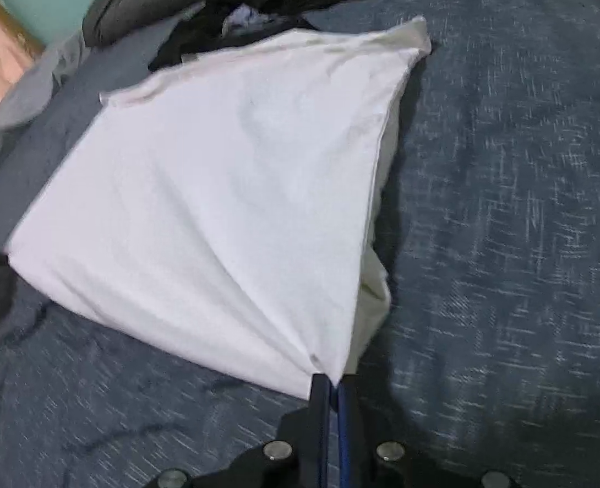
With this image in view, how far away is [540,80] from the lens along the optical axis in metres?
0.205

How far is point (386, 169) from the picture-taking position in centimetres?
19.6

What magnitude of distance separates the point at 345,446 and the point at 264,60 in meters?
0.343

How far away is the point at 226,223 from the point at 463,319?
14.8cm

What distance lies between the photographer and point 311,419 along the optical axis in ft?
0.290

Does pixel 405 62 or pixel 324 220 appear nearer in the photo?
pixel 324 220

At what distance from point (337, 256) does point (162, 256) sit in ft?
0.414

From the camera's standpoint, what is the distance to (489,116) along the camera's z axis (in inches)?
7.83

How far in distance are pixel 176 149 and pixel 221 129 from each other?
0.047 metres

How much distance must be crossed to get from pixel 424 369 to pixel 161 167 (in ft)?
0.866

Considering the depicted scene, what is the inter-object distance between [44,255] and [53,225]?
0.141ft

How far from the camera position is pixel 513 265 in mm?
145

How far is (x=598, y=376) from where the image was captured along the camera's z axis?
9.8 cm

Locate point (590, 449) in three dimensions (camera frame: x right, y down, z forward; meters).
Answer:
(0.123, 0.082, 0.082)

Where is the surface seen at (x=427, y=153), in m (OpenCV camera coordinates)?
(0.078, -0.059, 0.197)

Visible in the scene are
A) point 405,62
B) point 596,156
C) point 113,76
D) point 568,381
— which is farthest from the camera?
point 113,76

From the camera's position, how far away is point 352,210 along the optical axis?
0.177 meters

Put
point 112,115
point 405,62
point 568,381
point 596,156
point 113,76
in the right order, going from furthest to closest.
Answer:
point 113,76, point 112,115, point 405,62, point 596,156, point 568,381

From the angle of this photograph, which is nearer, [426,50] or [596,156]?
[596,156]

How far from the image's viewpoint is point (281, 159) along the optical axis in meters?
0.223

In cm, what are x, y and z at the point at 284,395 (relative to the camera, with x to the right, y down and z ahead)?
(-0.8, 7.1, 14.9)

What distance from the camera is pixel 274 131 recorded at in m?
0.243

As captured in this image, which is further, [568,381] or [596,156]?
[596,156]
